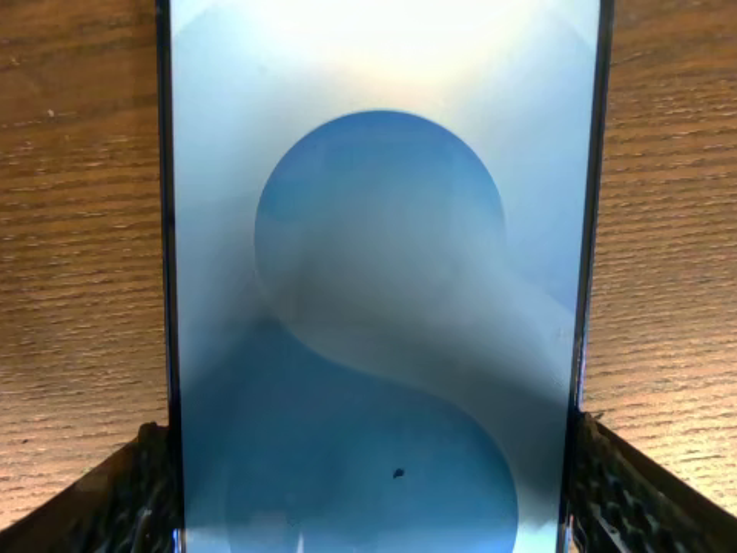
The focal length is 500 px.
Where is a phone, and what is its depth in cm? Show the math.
Location: (383, 123)
Edge pixels: (166, 276), (588, 276)
Apparent size = 588 - 166 = 422 px
Real size ≈ 7.4 cm
Depth = focal length × real size / apparent size = 500 × 7.4 / 422 = 8.8 cm
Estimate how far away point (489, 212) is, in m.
0.085
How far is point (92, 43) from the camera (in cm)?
9.0
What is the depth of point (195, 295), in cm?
8.4
